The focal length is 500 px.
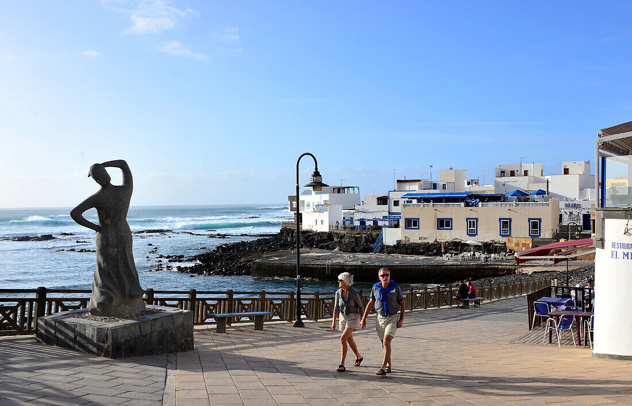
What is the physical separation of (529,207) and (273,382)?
4160 cm

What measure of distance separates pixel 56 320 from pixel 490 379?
22.5ft

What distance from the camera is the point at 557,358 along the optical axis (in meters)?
8.45

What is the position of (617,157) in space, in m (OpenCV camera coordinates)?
(5.32, -0.81, 8.86)

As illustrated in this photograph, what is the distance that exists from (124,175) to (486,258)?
120 ft

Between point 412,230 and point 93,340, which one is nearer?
point 93,340

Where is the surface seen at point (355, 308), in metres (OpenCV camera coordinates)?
(0.59, 1.56, 7.44)

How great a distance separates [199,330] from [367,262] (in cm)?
3360

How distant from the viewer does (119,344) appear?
7.77 meters

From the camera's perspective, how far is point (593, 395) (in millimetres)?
5727

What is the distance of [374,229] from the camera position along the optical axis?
60469 millimetres

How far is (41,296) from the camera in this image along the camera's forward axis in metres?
9.52

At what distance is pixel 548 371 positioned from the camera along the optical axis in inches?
282

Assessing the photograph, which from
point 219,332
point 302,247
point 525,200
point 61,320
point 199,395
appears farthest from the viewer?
point 302,247

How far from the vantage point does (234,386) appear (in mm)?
6336

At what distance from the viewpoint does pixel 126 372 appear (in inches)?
273

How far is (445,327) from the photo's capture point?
1305cm

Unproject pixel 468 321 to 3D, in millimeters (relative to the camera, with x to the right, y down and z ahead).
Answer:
(4270, 3329, 14070)

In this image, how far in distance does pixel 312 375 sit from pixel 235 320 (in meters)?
5.72

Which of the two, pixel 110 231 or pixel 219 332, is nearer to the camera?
pixel 110 231

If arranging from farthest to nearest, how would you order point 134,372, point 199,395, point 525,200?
point 525,200
point 134,372
point 199,395

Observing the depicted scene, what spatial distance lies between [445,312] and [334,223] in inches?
2006

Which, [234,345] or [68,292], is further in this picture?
[68,292]
